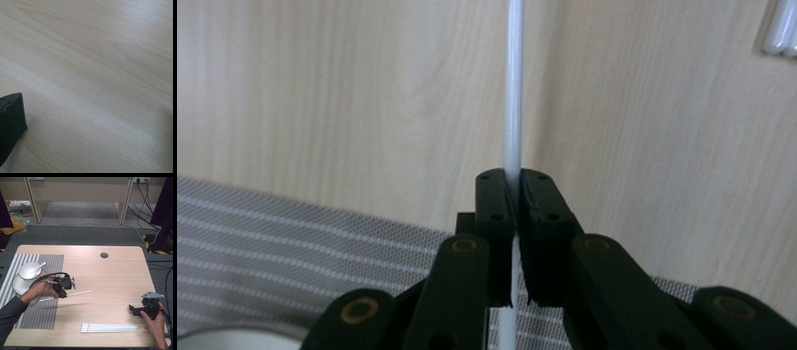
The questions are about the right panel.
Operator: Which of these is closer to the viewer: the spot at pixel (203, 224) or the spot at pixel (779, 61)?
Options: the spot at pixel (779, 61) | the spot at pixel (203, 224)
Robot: the spot at pixel (779, 61)
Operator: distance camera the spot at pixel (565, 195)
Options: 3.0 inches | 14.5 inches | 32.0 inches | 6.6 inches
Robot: 6.6 inches
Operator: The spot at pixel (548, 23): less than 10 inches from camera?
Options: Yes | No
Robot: Yes
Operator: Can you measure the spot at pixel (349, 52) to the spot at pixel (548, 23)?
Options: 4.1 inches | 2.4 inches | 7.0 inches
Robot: 4.1 inches
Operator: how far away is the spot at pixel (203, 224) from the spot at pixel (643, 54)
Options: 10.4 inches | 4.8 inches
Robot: 10.4 inches
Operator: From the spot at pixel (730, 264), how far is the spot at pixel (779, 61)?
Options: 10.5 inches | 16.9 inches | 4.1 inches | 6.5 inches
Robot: 4.1 inches
